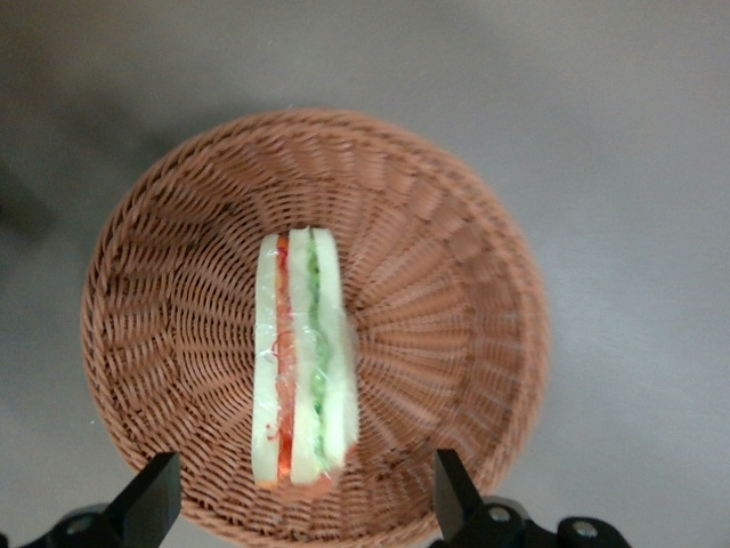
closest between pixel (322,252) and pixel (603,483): pixel (322,252)
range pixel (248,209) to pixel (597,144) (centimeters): 23.5
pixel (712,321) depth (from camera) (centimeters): 30.8
